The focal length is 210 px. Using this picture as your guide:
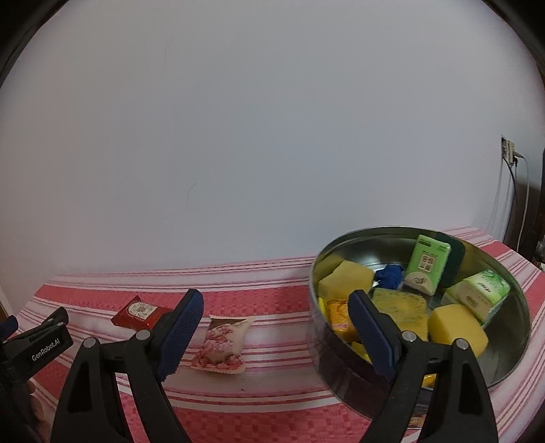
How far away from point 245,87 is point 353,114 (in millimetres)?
190

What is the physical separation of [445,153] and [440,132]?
0.05 meters

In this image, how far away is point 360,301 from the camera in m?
0.10

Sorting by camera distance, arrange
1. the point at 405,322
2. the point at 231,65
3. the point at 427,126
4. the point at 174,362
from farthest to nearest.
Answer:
the point at 427,126
the point at 231,65
the point at 405,322
the point at 174,362

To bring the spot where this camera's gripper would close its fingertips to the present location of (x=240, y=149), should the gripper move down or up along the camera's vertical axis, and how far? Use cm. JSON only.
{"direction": "up", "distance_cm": 17.2}

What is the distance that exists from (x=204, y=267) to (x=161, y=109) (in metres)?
0.30

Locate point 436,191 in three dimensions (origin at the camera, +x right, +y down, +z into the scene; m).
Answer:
(0.385, -0.096, 0.380)

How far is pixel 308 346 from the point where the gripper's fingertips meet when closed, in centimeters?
11.1

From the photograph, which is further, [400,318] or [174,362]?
[400,318]

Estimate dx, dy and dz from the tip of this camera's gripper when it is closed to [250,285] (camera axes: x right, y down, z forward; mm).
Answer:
(-35, 44, 183)

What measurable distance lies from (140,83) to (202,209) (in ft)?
0.91

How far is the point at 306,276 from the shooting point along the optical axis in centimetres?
32.2

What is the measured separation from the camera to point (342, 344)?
0.12m

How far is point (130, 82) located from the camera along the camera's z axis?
0.24 meters

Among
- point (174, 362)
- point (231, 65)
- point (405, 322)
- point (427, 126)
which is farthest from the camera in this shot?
point (427, 126)

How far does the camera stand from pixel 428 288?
0.21 m

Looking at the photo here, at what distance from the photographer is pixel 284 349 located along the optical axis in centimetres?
19.7

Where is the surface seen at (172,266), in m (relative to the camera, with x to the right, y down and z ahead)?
(-0.208, 0.072, 0.399)

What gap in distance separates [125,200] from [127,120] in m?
0.16

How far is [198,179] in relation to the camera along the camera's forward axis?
1.111 feet

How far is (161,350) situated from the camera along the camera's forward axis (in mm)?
63

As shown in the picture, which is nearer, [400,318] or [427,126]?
[400,318]

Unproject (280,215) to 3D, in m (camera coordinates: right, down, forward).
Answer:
(0.013, -0.029, 0.375)

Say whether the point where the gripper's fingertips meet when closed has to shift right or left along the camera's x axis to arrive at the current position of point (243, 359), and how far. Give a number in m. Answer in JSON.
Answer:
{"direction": "left", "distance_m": 0.031}

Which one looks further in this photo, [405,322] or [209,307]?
[209,307]

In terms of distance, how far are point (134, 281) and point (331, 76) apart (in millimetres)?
510

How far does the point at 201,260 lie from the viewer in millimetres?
397
